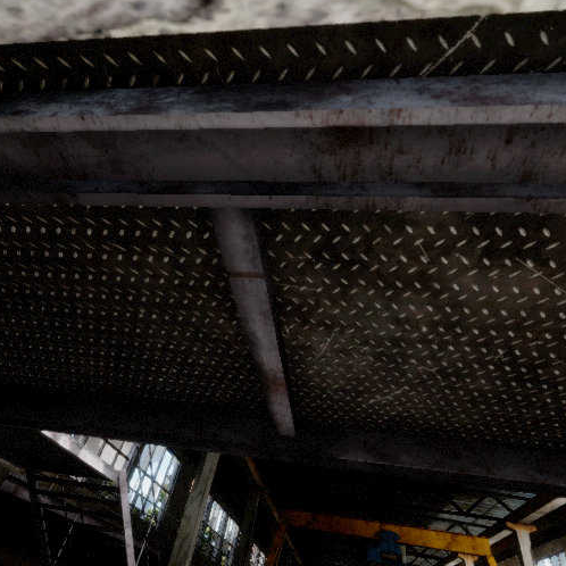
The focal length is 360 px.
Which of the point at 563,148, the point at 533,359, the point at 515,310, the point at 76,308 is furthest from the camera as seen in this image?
the point at 76,308

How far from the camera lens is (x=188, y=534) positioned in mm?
10456

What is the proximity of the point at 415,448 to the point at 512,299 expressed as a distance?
1.30 meters

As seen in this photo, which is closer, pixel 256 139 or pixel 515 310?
pixel 256 139

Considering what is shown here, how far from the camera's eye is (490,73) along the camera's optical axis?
2.60 feet

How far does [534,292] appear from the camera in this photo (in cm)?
122

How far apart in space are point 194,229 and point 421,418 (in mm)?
1634

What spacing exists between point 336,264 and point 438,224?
1.17 feet

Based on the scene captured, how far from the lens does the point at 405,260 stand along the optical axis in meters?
1.22

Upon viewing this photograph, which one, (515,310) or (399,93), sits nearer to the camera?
(399,93)

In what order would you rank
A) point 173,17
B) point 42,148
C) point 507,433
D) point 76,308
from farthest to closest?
point 507,433 → point 76,308 → point 42,148 → point 173,17

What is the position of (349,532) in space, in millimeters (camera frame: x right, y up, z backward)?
(3081, -11483, -16627)

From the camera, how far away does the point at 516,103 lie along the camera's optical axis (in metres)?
0.68

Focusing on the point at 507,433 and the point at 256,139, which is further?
the point at 507,433

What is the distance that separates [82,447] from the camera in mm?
3761

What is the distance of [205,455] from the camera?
12.0 m

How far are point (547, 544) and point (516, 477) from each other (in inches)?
972

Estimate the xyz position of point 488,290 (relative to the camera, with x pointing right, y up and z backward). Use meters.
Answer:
(0.72, -0.03, -1.25)

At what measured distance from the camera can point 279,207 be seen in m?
0.94

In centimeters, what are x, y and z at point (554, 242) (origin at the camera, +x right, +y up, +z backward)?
(82, 12, -107)

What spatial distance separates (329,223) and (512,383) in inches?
47.8

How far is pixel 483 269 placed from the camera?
1.19m

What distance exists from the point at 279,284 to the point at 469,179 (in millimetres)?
764
